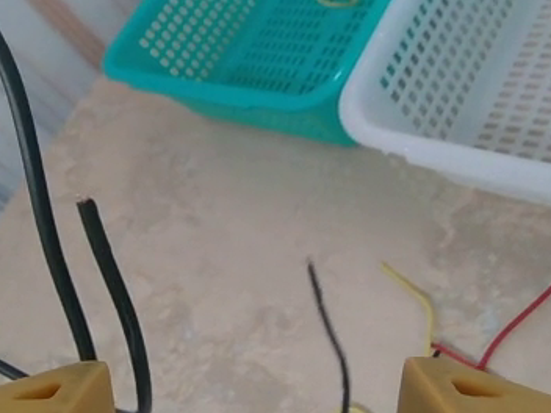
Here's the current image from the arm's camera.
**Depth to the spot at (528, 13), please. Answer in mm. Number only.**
472

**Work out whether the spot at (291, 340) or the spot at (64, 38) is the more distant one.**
spot at (64, 38)

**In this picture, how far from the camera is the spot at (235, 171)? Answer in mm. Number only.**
547

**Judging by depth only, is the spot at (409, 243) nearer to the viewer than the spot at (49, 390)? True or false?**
False.

